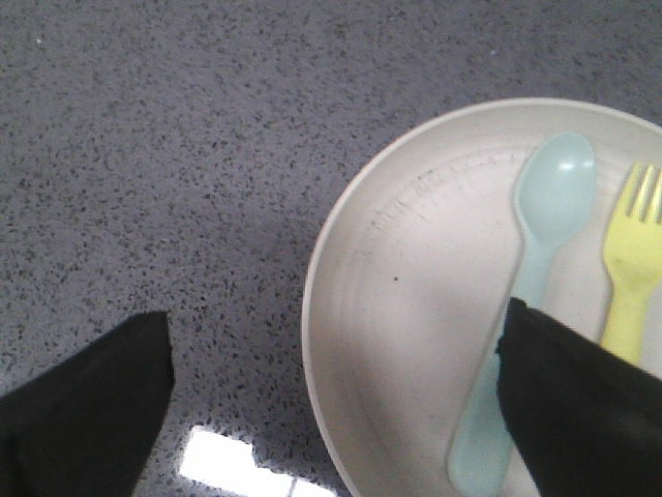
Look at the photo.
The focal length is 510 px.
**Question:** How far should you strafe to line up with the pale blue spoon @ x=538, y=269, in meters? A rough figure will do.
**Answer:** right: 0.09 m

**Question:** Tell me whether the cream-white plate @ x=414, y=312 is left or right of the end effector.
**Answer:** right

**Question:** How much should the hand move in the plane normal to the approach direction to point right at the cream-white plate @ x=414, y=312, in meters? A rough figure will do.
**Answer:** right: 0.04 m / down: 0.04 m

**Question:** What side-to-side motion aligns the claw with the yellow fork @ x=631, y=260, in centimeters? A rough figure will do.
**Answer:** right: 13 cm

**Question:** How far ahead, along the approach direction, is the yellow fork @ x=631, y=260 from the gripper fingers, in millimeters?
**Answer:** roughly 106 mm

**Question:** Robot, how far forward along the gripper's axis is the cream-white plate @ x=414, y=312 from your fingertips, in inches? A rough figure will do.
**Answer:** roughly 4 in

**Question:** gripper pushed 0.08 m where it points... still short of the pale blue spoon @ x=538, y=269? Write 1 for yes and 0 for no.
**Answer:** 1

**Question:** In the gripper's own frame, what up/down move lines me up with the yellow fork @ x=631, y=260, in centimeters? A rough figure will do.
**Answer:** down: 2 cm

